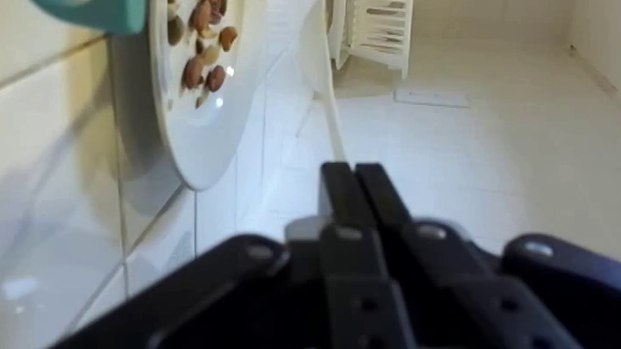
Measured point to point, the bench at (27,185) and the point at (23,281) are 3.4 cm apart.
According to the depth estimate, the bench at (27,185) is 21.2 cm from the camera.
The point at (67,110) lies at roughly 23.2 cm from the camera.
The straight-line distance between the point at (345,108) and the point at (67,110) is 80.2 cm.
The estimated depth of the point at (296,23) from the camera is 77.6 cm.
